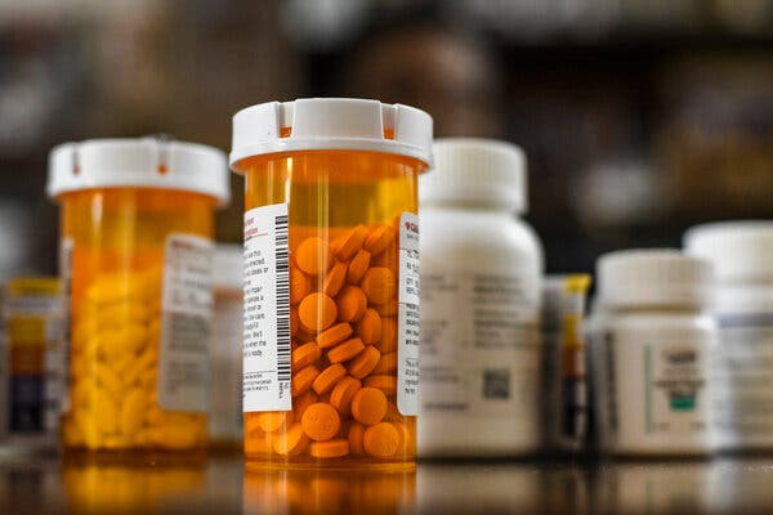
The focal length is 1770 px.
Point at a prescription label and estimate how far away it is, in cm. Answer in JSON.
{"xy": [266, 309], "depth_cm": 40.1}
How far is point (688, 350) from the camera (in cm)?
47.4
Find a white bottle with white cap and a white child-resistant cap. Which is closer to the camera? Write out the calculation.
White bottle with white cap: at (478, 304), depth: about 46.2 cm
White child-resistant cap: at (331, 129), depth: about 39.9 cm
Comparison: 39.9 < 46.2
Answer: white child-resistant cap
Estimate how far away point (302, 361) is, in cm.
39.4
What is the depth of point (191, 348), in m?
0.48
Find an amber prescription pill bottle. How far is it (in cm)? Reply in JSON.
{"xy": [331, 280], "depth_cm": 39.6}
